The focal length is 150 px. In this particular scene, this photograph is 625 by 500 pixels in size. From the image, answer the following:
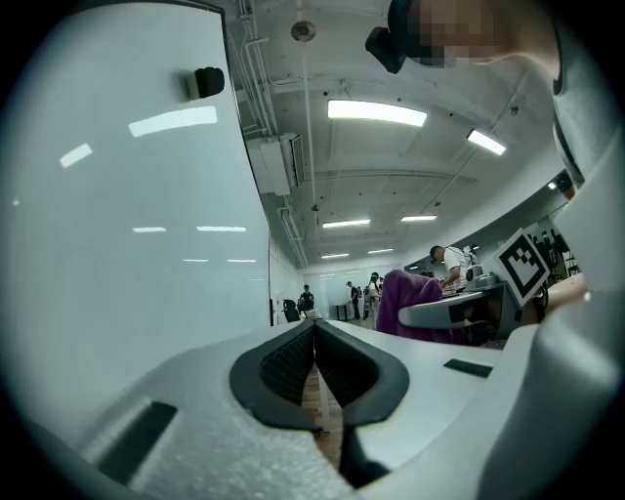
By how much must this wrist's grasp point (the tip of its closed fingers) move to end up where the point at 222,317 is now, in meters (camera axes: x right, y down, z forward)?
(-0.225, 0.122, 0.200)

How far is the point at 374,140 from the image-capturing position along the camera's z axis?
206.5 cm

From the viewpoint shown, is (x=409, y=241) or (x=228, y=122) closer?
(x=228, y=122)

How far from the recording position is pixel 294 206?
3403 millimetres

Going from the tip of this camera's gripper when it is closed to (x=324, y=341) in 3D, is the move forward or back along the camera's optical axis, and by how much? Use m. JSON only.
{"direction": "back", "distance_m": 0.019}

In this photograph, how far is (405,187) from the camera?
3356 millimetres

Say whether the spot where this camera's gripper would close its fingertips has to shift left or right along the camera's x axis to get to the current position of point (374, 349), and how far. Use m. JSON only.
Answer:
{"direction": "right", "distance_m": 0.024}

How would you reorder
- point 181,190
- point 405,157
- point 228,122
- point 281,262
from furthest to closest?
1. point 281,262
2. point 405,157
3. point 228,122
4. point 181,190

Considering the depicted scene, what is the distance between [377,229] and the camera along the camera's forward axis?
5.378 m

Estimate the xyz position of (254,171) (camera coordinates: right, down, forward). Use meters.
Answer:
(-0.790, -1.047, 1.861)

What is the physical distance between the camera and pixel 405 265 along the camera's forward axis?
5.264 meters

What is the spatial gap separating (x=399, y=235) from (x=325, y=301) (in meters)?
3.924

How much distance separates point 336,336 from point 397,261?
623.5cm

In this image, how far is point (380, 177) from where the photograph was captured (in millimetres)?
2814

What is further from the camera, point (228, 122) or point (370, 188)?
point (370, 188)

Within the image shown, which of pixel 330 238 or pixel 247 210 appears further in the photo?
pixel 330 238

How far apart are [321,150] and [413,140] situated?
1.687 metres

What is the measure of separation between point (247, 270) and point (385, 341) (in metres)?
0.581

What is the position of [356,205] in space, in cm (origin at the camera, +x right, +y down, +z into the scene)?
(130.4, -116.4, 402.8)

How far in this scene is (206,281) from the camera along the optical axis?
0.266 m

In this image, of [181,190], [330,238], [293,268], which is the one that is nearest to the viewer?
[181,190]

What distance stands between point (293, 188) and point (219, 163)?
3204 millimetres

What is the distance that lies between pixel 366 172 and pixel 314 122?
1.394 metres

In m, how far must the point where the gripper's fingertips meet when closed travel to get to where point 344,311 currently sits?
5.499

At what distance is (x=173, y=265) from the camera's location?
0.170 metres

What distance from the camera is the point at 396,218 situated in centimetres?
470.3

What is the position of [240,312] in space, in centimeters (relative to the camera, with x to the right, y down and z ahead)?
(-23.5, 22.0, 44.3)
